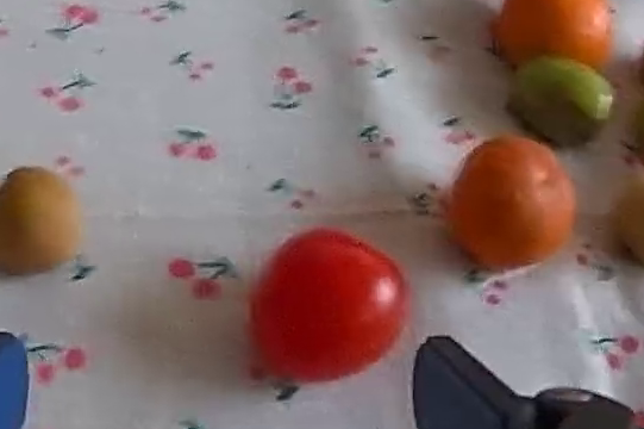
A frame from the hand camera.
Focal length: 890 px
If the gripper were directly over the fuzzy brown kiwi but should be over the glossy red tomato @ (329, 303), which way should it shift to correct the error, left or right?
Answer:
right
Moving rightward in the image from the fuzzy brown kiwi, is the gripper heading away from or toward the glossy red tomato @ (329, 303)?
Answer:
toward
